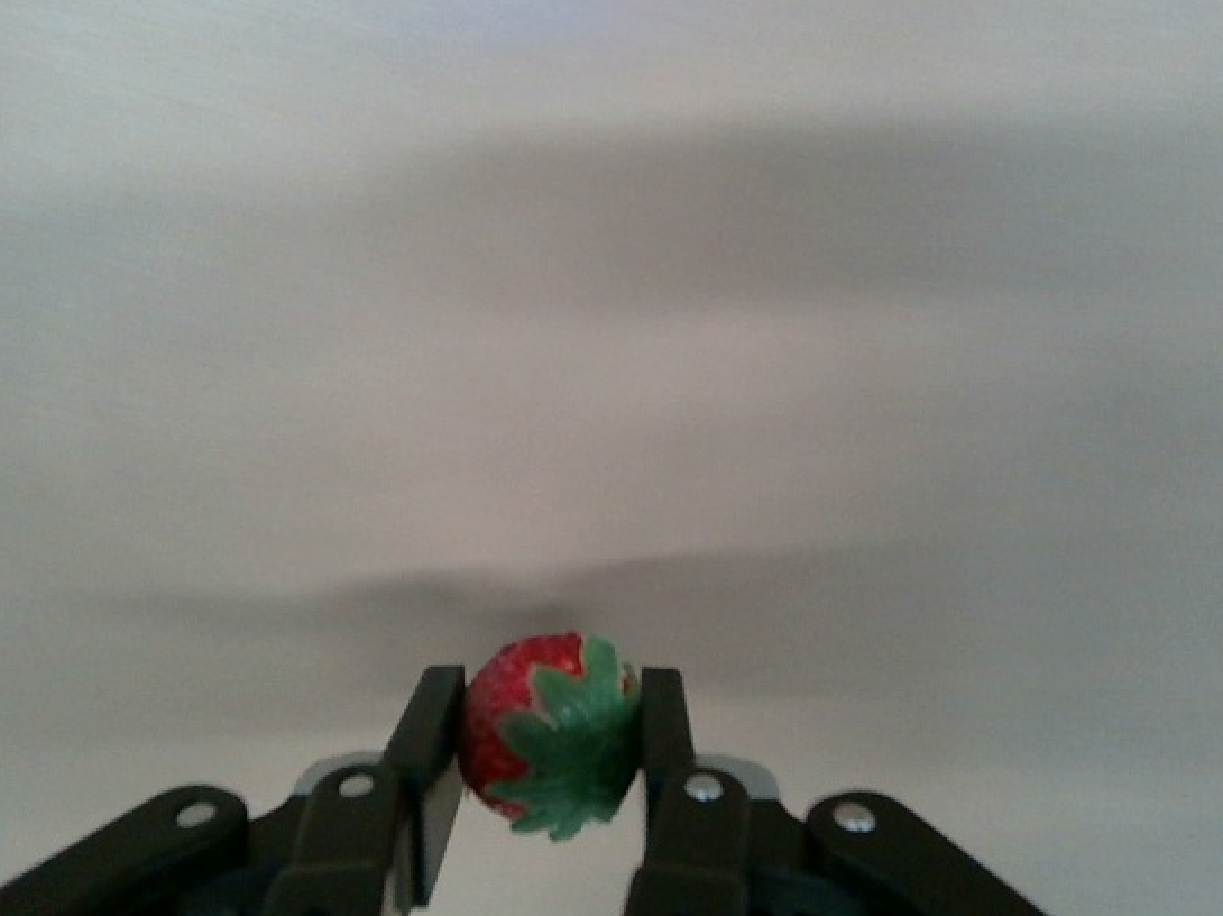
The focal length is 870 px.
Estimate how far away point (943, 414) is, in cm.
16.7
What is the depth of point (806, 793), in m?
0.197
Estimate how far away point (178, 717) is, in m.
0.185
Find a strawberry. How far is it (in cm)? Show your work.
Pixel: (550, 708)
Edges: (548, 636), (548, 834)
Apparent size = 834 - 636 = 198 px
Real size ≈ 3.1 cm
Distance = focal length × real size / apparent size = 870 × 3.1 / 198 = 13.6 cm
